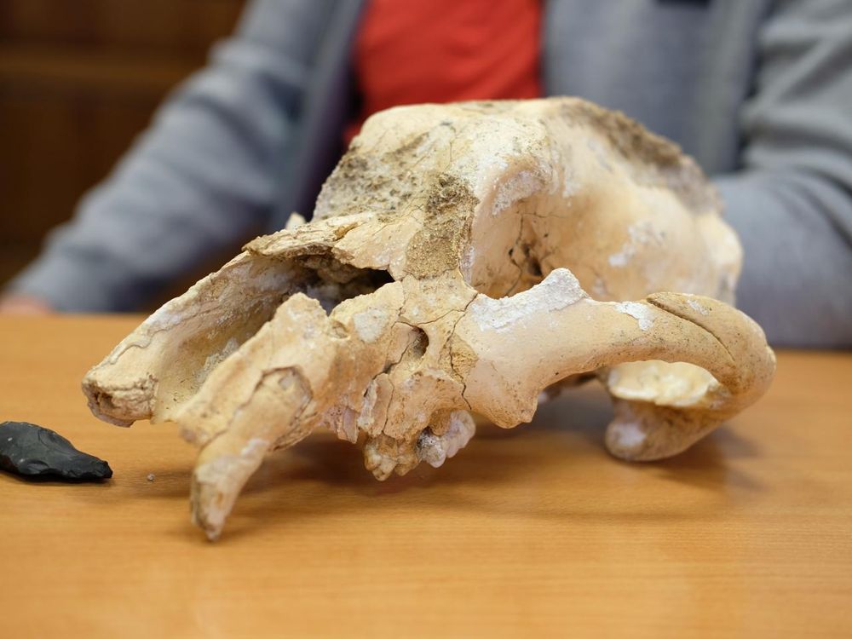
> The cracked bone located at x=457, y=302 — depth (centimetres)? No need to be exact.
64
